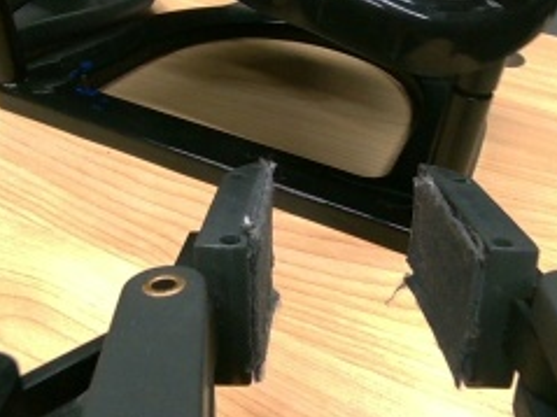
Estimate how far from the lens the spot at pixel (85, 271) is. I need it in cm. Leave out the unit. 20.5
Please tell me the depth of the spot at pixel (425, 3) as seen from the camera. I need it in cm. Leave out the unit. 15.5
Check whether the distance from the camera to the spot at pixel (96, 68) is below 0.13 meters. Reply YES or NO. NO.
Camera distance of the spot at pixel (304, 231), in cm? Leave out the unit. 22.9
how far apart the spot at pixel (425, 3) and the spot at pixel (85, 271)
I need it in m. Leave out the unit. 0.160
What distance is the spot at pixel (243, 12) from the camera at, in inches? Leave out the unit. 15.8
